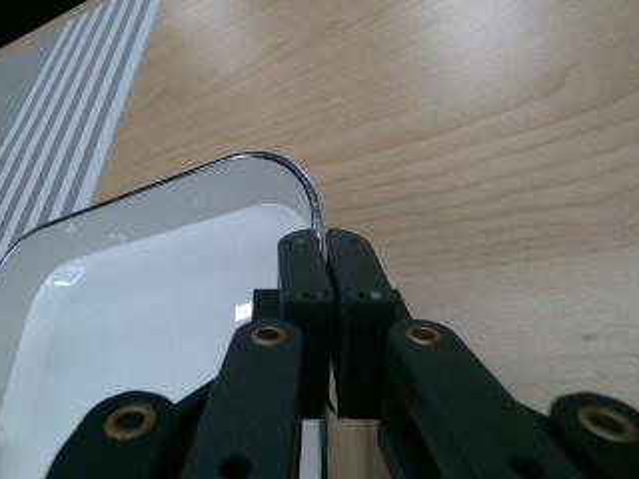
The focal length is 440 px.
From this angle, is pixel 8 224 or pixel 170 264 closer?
pixel 170 264

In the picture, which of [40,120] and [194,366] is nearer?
[194,366]

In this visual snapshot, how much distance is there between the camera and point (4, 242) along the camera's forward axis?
28.4 cm

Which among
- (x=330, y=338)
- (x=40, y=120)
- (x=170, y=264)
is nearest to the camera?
(x=330, y=338)

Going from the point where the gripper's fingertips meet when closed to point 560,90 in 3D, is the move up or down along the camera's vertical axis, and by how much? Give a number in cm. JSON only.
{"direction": "up", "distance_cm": 6.5}

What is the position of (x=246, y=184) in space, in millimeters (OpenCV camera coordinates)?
(-31, -23, 180)

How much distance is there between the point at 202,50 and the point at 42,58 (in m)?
0.260

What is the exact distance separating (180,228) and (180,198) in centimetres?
2.0

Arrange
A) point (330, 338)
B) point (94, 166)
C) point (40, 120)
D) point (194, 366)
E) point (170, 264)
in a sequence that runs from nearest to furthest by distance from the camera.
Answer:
point (330, 338) → point (194, 366) → point (170, 264) → point (94, 166) → point (40, 120)

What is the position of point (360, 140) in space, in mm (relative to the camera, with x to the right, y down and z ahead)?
(19, -46, 206)

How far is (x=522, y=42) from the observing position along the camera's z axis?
0.199 meters

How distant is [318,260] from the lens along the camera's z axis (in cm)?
9.3

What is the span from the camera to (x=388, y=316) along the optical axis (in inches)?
3.04

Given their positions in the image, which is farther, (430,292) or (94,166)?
(94,166)

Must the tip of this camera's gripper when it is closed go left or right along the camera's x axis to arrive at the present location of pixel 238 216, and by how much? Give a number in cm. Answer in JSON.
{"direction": "left", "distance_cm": 3.6}

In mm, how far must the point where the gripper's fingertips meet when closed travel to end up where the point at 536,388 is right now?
75

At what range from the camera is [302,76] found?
0.814 feet

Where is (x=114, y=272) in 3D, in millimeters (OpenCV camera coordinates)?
(-100, 16, 204)

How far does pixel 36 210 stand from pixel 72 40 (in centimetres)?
24.9

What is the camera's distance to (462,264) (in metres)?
0.157

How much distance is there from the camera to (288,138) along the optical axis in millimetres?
225

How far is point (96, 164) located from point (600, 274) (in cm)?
29.0

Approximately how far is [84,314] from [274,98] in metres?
0.153

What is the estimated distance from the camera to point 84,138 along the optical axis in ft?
1.033

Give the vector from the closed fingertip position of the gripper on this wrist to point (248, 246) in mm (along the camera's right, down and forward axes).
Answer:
(-30, -3, 71)

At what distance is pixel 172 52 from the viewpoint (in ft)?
1.080

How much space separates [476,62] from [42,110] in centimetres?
36.8
